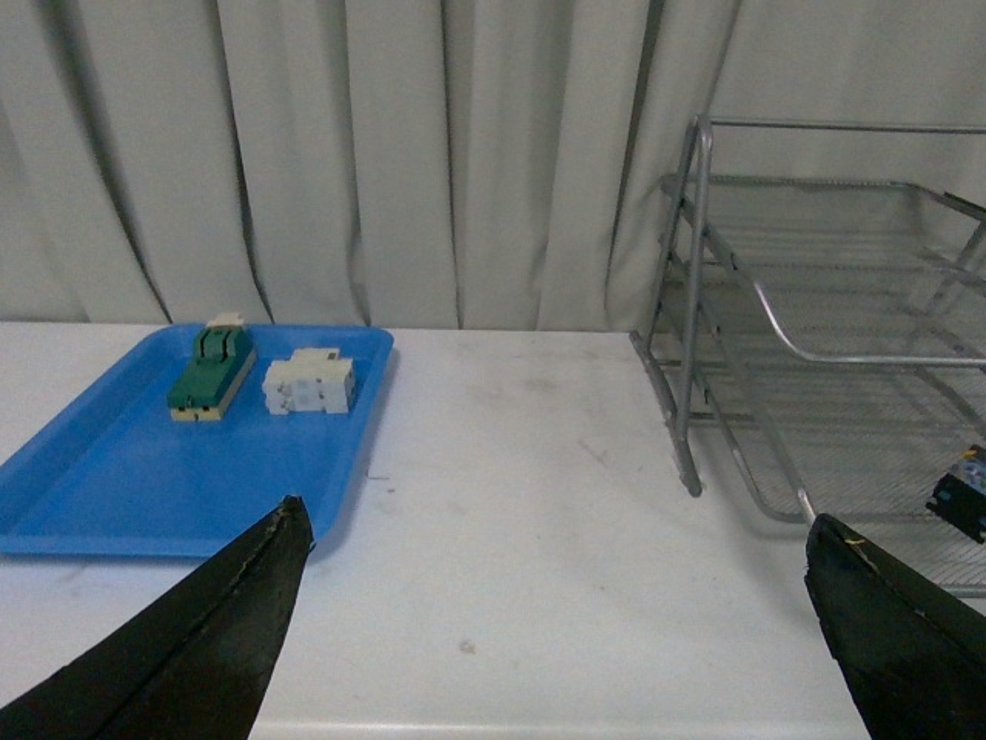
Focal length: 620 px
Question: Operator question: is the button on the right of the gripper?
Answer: yes

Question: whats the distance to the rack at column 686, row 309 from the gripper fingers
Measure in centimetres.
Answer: 44.3cm

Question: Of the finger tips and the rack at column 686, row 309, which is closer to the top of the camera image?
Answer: the rack at column 686, row 309

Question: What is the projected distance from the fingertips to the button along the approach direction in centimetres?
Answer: 19.2cm

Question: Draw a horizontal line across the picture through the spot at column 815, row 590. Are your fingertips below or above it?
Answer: above

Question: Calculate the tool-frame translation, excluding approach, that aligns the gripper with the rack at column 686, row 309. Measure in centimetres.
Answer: 15.3cm to the right; 13.5cm down

